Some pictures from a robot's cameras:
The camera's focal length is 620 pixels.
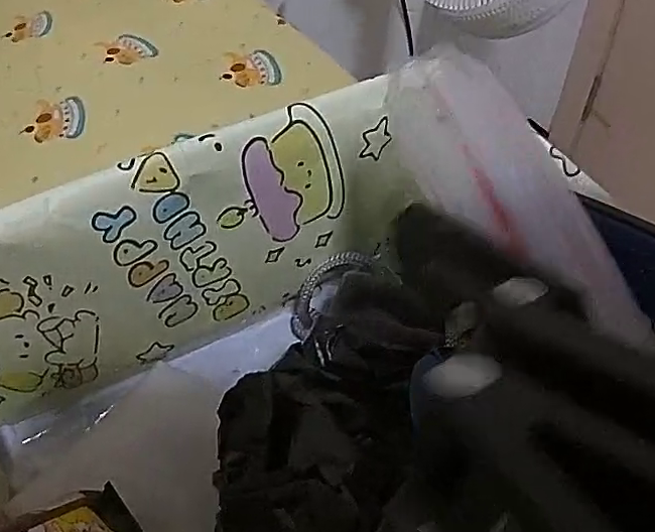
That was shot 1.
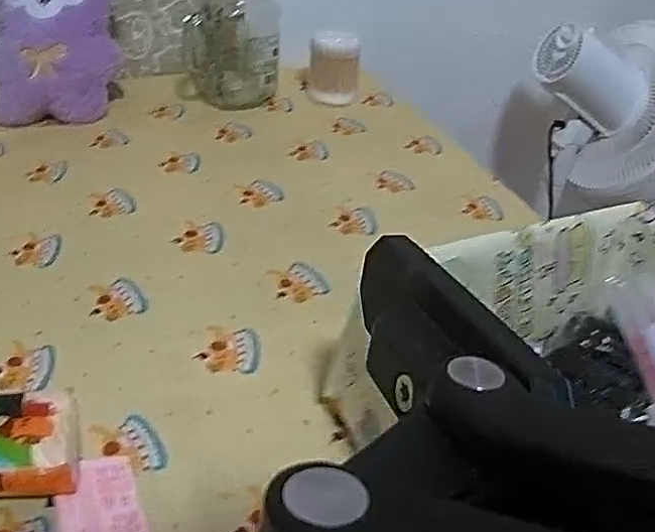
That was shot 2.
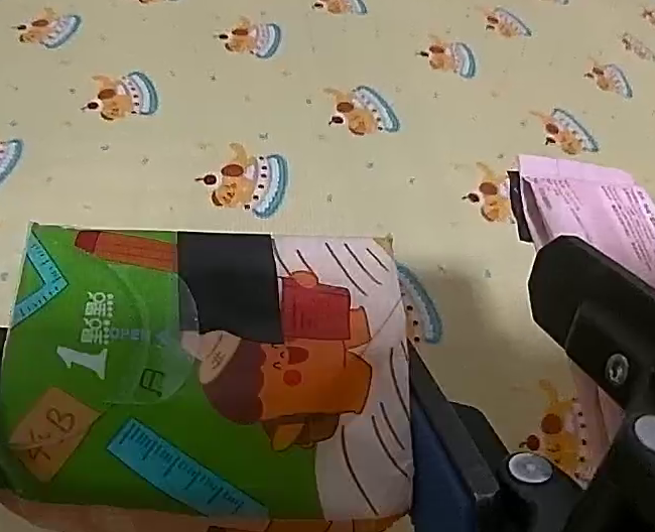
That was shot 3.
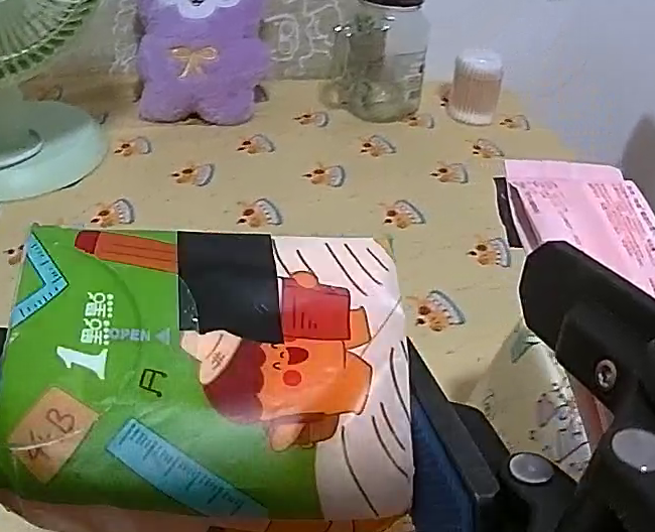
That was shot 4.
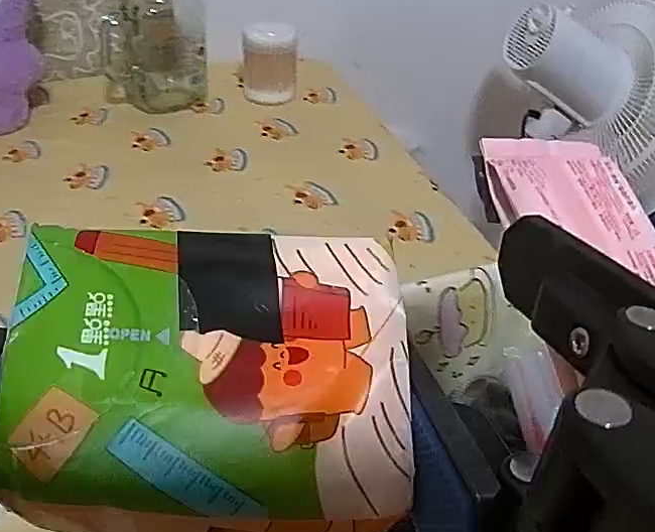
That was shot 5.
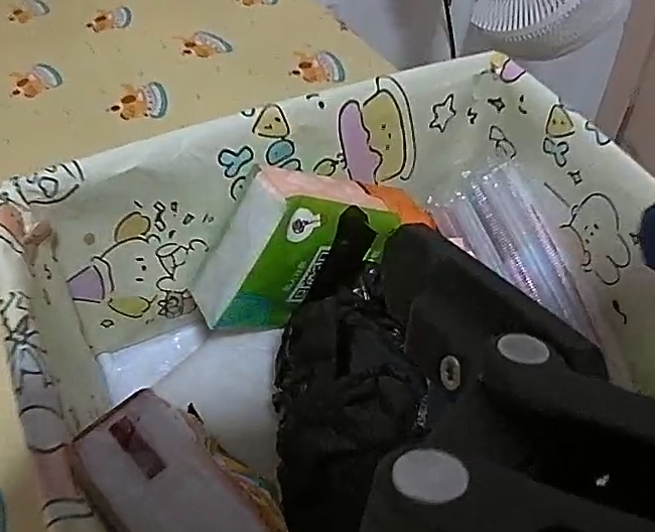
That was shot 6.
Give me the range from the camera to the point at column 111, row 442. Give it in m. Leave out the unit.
0.117

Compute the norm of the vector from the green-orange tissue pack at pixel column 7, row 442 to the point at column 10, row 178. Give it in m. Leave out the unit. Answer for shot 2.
0.308

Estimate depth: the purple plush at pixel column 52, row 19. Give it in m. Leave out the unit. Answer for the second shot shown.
0.513

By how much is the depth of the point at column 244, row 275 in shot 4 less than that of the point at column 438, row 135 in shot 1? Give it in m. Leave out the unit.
0.022

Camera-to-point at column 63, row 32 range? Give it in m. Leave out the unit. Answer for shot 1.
0.368

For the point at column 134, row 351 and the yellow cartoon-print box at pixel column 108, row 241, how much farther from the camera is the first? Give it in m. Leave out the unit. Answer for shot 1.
0.035

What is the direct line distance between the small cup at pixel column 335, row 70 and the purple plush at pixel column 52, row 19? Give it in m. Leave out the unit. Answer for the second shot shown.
0.301

